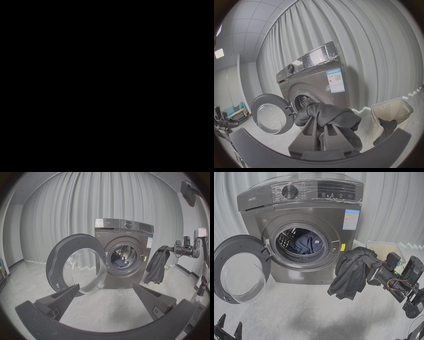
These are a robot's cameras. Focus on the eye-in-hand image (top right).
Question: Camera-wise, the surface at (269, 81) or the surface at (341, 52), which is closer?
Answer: The surface at (341, 52), by the look of it.

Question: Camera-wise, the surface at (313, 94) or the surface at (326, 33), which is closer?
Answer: The surface at (313, 94), by the look of it.

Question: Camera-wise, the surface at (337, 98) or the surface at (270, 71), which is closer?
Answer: The surface at (337, 98), by the look of it.

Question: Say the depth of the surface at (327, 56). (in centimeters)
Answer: 23.3 centimeters or so.

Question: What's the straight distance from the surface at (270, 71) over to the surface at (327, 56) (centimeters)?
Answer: ~207.9 centimeters

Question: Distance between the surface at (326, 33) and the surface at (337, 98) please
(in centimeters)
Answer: Close to 86.3 centimeters.

